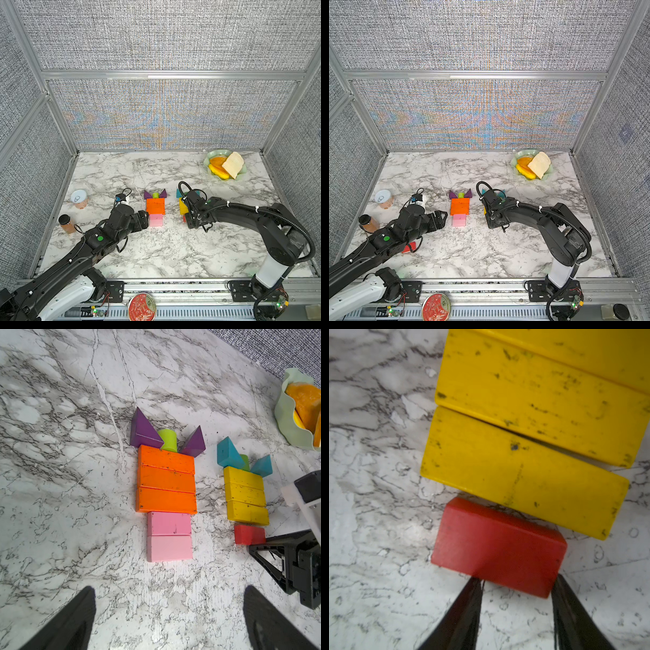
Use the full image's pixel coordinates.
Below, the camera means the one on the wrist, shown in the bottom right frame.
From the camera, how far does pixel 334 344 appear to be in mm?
97

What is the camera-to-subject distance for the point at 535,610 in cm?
10.6

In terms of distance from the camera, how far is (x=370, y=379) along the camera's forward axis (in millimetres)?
98

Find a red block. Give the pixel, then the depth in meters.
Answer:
(498, 548), 0.087 meters

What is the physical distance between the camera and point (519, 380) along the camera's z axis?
0.073 m

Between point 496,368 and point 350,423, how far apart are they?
8.0 cm

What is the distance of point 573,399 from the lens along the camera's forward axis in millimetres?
70

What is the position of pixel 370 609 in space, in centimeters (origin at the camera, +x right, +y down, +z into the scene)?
(-6.9, 6.6, 12.2)

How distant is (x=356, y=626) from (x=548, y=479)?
14.1 centimetres

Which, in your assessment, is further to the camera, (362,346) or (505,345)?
(362,346)

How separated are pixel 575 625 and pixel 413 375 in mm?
123

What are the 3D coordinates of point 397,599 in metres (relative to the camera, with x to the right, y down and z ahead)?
(-0.052, 0.060, 0.118)

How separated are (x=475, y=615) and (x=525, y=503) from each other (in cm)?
5.3

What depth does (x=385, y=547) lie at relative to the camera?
113 mm

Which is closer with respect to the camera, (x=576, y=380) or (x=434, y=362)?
(x=576, y=380)

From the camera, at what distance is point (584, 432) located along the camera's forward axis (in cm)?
7.2

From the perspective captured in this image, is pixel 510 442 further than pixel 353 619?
No

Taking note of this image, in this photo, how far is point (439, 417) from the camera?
0.261 ft
